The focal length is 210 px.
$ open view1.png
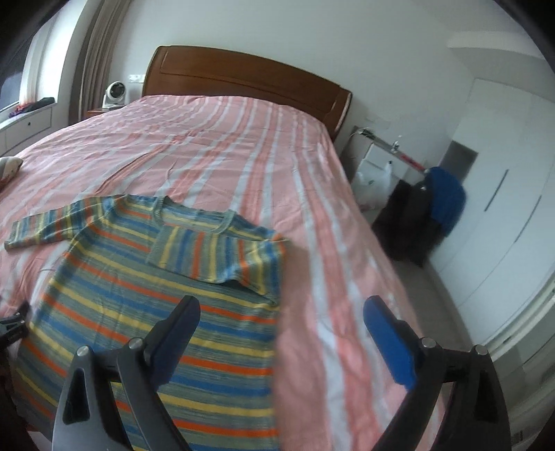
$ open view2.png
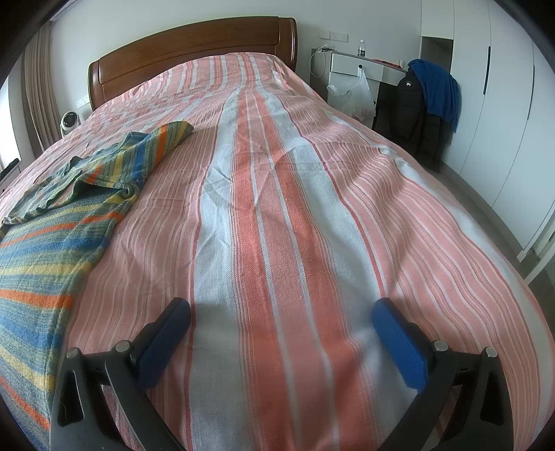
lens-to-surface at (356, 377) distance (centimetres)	7.7
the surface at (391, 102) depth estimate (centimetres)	132.1
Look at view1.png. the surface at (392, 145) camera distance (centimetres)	178.8
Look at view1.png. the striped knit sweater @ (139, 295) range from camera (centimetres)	25.3
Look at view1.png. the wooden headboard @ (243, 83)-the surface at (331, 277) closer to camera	surface at (331, 277)
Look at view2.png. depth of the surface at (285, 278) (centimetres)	11.3
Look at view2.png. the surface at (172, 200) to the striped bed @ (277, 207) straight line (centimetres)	9.0
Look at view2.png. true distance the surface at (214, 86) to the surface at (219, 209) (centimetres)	103.3
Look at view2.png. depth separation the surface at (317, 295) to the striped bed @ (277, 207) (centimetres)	4.6
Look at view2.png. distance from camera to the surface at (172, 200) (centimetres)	16.4
